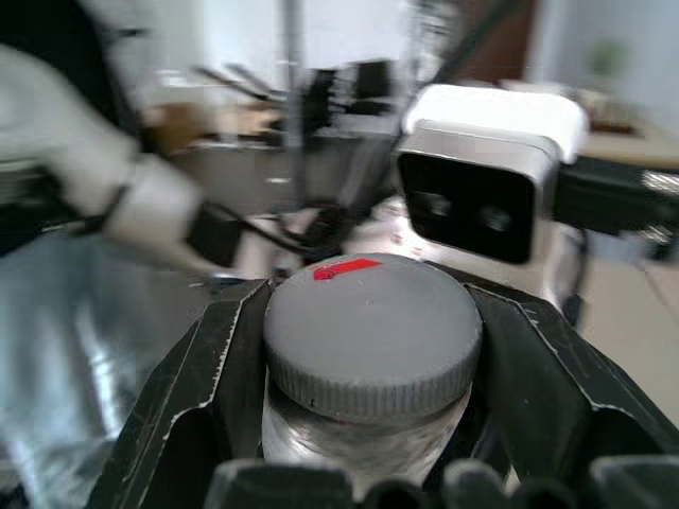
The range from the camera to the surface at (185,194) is 27 cm.
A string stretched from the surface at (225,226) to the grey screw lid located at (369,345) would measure 22 cm.
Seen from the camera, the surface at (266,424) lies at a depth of 9 cm.
